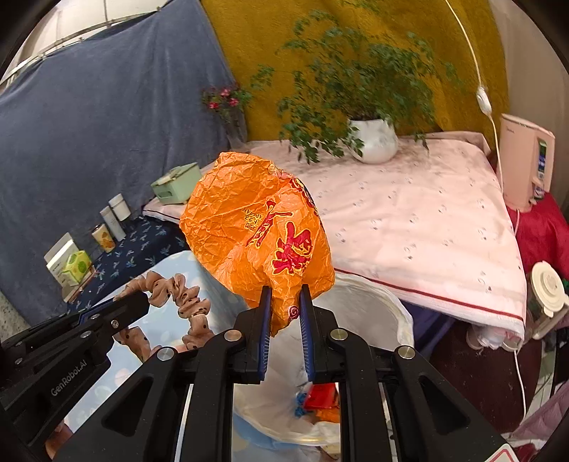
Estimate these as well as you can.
* **range offset the point at (413, 202) behind the point at (214, 270):** 25.7 centimeters
* **range offset the point at (393, 325) behind the point at (242, 393):** 3.8 centimeters
* **range offset the point at (170, 173) behind the point at (344, 298):** 34.2 centimeters
* **distance between the point at (393, 325) and the point at (214, 270):** 25.0 centimeters
